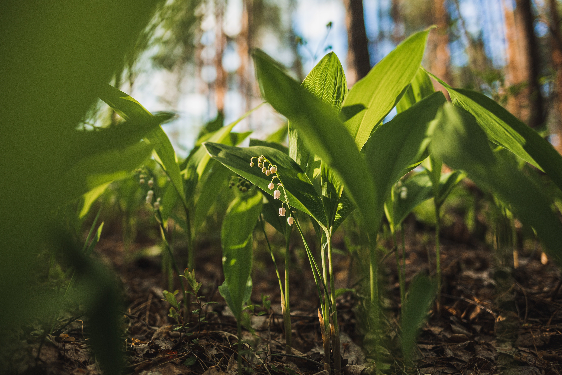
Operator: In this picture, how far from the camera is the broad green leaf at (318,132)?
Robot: About 24.5 cm
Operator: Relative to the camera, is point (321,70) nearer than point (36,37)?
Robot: No
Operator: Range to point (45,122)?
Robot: About 22.2 cm
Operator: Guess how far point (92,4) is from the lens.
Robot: About 21.3 cm
